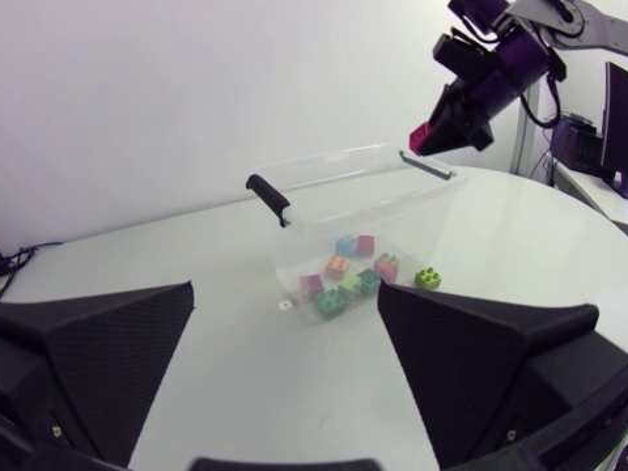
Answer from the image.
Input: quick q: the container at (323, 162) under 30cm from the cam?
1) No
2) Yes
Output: 1
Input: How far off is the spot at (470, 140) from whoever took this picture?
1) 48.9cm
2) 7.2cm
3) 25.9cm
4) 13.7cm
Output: 3
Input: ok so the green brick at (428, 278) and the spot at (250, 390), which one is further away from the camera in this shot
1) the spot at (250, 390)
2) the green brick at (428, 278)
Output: 2
